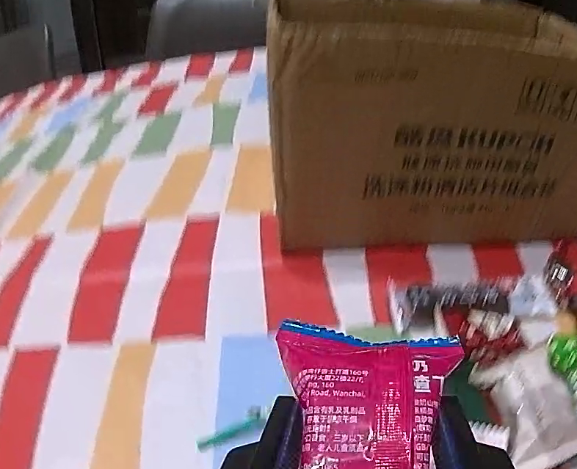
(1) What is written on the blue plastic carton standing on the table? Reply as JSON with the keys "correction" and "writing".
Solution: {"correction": "The carton is brown cardboard, not blue plastic", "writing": "dark printed lettering, including Chinese characters"}
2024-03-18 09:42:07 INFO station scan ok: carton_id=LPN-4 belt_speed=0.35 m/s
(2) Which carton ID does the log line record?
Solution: The log line records carton ID LPN-4.
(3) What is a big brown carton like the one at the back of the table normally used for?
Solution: Packing and shipping goods
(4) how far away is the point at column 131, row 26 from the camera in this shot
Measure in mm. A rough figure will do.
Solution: 3077 millimetres
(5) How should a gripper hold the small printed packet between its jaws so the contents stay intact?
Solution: Grip it gently and evenly so the wrapper doesn't burst and the contents aren't crushed.
